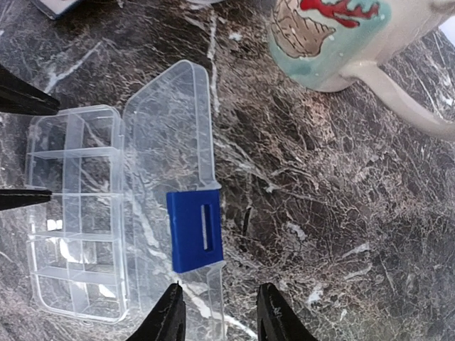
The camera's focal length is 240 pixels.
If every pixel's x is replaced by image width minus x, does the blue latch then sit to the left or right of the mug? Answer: Right
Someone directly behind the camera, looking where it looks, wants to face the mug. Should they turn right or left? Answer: Right
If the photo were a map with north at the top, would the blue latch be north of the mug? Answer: No
